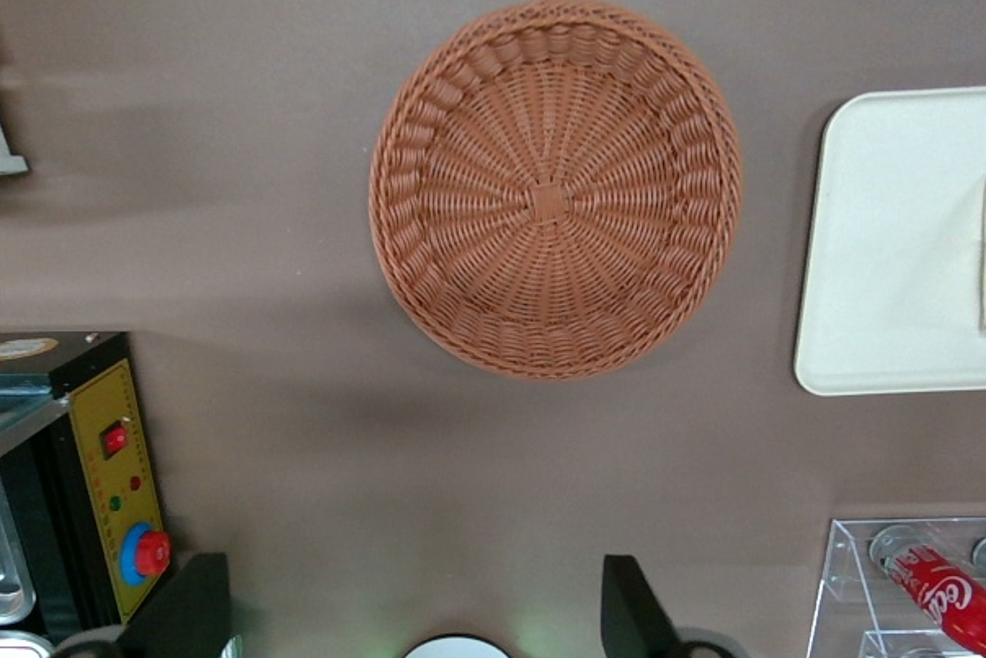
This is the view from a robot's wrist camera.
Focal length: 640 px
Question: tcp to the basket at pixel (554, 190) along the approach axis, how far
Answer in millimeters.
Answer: Roughly 401 millimeters

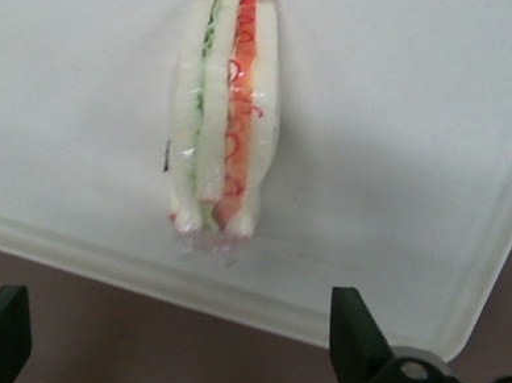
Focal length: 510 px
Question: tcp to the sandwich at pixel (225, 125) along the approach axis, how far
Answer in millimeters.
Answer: Roughly 87 millimeters

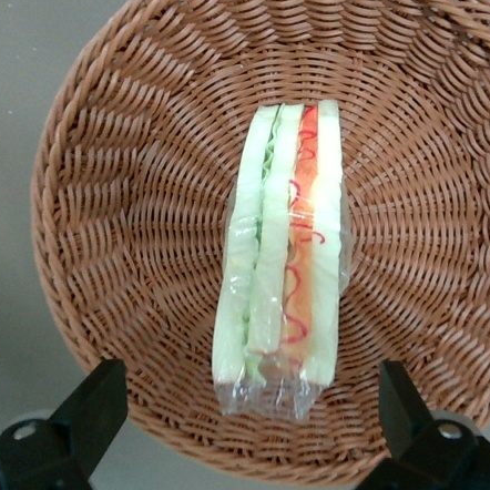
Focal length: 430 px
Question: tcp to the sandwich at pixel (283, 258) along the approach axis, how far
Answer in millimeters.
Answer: Roughly 21 millimeters

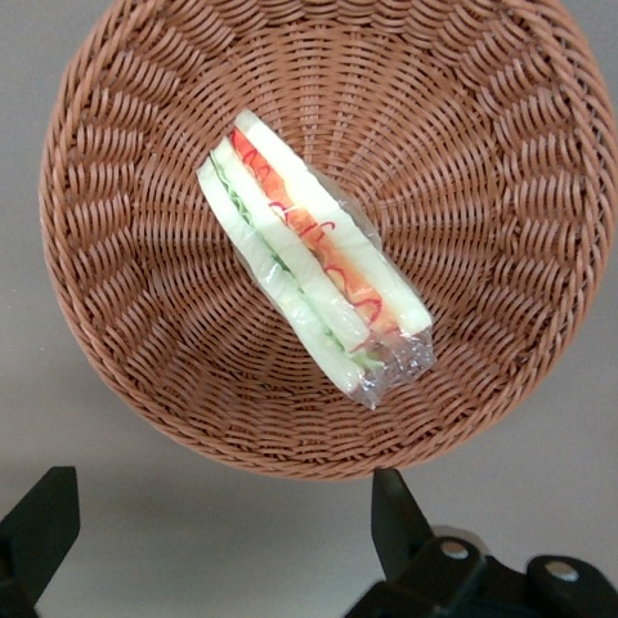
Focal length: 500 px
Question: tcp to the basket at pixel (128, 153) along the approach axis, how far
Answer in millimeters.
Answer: Roughly 141 millimeters

